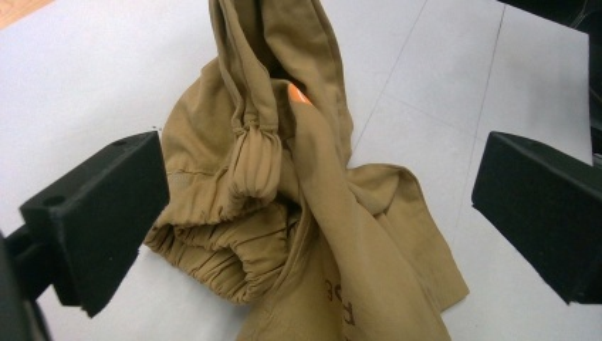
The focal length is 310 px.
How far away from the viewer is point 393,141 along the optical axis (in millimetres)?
258

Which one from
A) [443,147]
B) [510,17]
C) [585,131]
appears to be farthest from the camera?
[510,17]

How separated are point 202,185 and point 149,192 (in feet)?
0.342

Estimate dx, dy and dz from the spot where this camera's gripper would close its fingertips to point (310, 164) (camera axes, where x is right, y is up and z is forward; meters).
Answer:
(0.000, -0.001, 0.050)

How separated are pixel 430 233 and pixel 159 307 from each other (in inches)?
7.02

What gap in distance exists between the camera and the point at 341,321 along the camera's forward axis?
0.154 m

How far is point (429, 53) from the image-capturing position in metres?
0.325

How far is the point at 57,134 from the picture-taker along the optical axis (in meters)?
0.215

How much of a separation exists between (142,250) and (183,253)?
0.086 feet

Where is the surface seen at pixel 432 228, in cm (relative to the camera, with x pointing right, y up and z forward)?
(9.3, -4.0, 21.7)

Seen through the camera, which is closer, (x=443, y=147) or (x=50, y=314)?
(x=50, y=314)

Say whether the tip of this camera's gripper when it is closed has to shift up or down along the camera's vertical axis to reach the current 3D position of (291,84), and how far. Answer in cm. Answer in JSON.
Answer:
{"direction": "up", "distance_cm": 4.4}

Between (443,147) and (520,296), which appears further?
(443,147)

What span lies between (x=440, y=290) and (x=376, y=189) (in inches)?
2.95

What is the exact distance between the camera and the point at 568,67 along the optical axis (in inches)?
13.71

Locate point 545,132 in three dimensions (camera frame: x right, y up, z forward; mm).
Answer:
(235, 36, 293)

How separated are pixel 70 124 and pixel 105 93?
0.036 metres

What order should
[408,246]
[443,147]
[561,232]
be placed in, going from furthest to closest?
[443,147] > [408,246] > [561,232]

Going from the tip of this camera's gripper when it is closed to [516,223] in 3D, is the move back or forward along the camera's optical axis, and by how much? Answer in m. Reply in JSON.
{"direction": "back", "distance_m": 0.032}

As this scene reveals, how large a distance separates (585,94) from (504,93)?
0.330 ft

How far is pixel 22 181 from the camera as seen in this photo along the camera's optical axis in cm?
19.5

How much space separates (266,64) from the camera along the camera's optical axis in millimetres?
189

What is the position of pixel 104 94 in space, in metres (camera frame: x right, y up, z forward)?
(-0.153, 0.059, 0.238)

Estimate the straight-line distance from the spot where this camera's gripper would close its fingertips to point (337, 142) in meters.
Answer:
0.064

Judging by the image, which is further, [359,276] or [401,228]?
[401,228]

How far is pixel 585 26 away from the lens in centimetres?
76.2

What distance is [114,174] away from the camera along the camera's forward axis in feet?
0.212
